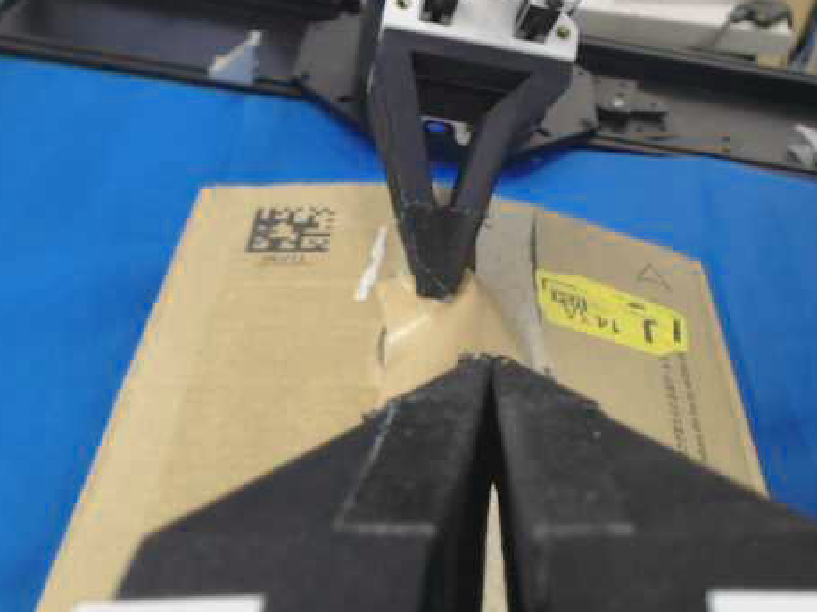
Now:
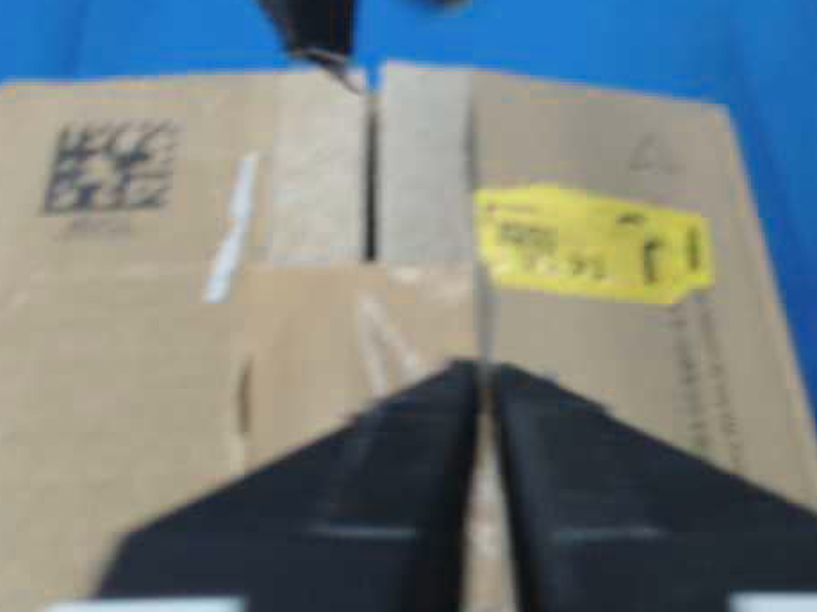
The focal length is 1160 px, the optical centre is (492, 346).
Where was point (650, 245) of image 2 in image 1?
[649, 322]
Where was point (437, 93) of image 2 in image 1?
[510, 214]
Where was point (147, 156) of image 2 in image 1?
[315, 224]
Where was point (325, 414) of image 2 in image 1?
[436, 366]
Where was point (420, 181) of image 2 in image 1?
[498, 258]
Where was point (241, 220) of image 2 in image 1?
[380, 263]
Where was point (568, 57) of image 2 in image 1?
hidden
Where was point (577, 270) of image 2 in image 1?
[601, 324]
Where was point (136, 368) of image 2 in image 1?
[310, 332]
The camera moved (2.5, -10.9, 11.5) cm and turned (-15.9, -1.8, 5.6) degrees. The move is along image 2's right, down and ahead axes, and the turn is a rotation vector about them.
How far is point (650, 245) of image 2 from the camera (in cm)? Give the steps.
Same point in image 1: (649, 322)
Lens distortion: small
With the camera's turn undone = (649, 322) rotated by (15.9, 1.8, -5.6) degrees = (675, -29)
Disparity in y = -29 - 245 = -274 px
Pixels from centre = -29 - 346 = -375 px
Depth = (focal length * move down - pixels from centre * move ahead) / disparity = (1160 * (-10.9) - (-375) * 11.5) / (-274) = (-12644 - (-4312.5)) / (-274) = -8331.5 / (-274) = 30.4 cm
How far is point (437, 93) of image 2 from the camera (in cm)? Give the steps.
Same point in image 1: (510, 214)
Lens distortion: small
With the camera's turn undone = (510, 214) rotated by (15.9, 1.8, -5.6) degrees = (519, -135)
Disparity in y = -135 - 93 = -228 px
Pixels from centre = -135 - 346 = -481 px
Depth = (focal length * move down - pixels from centre * move ahead) / disparity = (1160 * (-10.9) - (-481) * 11.5) / (-228) = (-12644 - (-5531.5)) / (-228) = -7112.5 / (-228) = 31.2 cm
